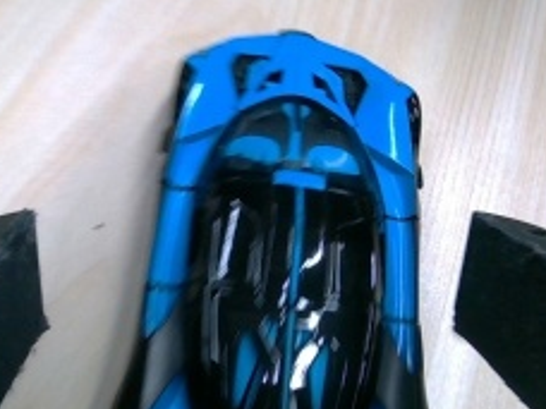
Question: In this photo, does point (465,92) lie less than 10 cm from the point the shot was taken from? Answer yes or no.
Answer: No.

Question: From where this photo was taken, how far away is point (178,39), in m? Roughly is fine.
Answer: It's 0.18 m away.

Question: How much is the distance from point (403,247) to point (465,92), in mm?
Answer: Close to 81 mm.

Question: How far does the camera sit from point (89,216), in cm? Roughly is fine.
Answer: It's about 14 cm away.

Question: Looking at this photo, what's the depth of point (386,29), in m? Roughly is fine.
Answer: 0.19 m or so.

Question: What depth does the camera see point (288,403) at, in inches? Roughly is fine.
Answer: Roughly 4 in from the viewpoint.

